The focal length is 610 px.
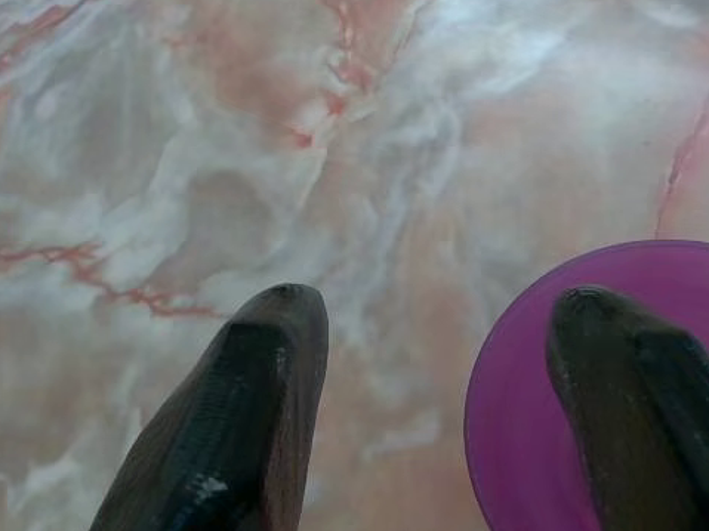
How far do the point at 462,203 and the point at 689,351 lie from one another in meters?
0.171

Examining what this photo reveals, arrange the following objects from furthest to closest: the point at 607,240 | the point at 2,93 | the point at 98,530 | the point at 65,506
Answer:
1. the point at 2,93
2. the point at 65,506
3. the point at 607,240
4. the point at 98,530

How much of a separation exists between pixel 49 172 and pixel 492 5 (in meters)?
0.275

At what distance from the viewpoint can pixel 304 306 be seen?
90mm

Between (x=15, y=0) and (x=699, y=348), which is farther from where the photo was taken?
(x=15, y=0)

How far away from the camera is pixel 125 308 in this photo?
29.7 cm

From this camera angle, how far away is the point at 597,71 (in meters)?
0.234

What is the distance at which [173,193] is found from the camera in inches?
12.38

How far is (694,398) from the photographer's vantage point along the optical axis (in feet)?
0.205

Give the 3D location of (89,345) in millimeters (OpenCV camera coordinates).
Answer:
(-128, 39, 298)

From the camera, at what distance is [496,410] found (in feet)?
0.385

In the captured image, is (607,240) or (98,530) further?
(607,240)

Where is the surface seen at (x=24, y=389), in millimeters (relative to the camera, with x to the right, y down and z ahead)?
(-163, 62, 307)

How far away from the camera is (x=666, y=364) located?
0.221 feet

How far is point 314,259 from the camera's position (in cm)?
25.8

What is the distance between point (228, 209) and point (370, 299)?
0.311 ft

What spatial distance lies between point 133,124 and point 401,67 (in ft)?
0.548

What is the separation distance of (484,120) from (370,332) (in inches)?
3.93

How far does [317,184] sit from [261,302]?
190mm

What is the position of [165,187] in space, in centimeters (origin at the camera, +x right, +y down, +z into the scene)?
(-9.8, -4.1, 31.9)

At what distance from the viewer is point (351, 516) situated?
8.20 inches

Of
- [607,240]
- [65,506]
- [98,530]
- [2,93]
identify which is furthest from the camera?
[2,93]

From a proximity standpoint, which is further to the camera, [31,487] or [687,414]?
[31,487]
